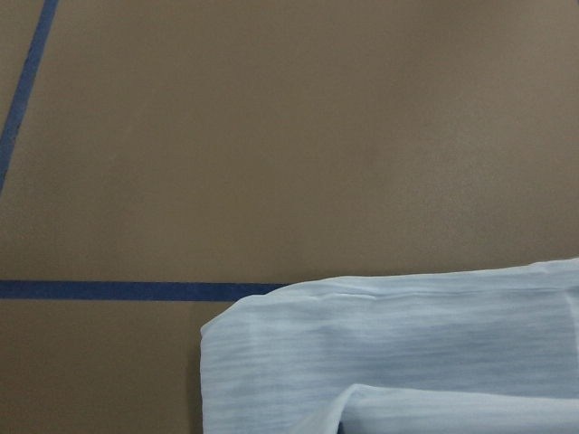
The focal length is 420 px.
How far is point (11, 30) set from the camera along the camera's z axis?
29.1 cm

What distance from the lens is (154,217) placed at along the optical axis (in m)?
0.240

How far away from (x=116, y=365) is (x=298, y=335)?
91 mm

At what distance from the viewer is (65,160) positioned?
252 mm

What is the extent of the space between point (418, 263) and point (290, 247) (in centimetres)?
7.1

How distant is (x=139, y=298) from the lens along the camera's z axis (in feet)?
0.723

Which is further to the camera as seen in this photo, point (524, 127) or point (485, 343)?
point (524, 127)

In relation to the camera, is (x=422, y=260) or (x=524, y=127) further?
(x=524, y=127)

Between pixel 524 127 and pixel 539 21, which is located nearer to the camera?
pixel 524 127

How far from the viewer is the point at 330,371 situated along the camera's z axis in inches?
7.75

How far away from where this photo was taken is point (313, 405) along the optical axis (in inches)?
7.55

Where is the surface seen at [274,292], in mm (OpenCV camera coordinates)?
(-8, 37, 213)

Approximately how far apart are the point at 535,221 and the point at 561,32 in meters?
0.162

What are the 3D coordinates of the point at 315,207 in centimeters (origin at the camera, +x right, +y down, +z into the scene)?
(1.5, -0.7, 24.5)

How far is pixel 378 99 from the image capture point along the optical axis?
27.5 cm

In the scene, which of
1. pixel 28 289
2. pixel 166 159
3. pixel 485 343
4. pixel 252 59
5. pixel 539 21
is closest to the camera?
pixel 485 343

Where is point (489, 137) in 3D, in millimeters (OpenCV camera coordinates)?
(125, -51, 264)

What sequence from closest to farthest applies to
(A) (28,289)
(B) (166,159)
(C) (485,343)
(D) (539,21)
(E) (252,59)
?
1. (C) (485,343)
2. (A) (28,289)
3. (B) (166,159)
4. (E) (252,59)
5. (D) (539,21)

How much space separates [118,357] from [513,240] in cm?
22.0

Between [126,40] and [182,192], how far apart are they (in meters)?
0.126

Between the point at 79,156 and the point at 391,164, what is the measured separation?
18.9cm

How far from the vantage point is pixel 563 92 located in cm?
28.3

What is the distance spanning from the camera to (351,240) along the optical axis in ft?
0.779
